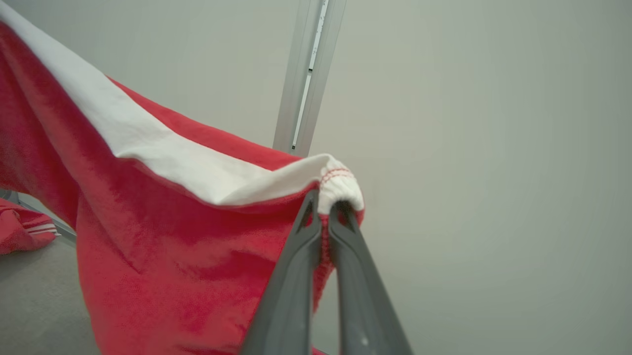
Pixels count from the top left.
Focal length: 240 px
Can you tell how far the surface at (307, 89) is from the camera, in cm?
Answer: 46 cm
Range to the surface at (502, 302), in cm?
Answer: 46 cm
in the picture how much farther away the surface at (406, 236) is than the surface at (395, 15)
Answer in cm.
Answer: 8 cm
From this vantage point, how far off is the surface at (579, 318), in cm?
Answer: 43 cm
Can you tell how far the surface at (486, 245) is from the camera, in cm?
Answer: 44 cm
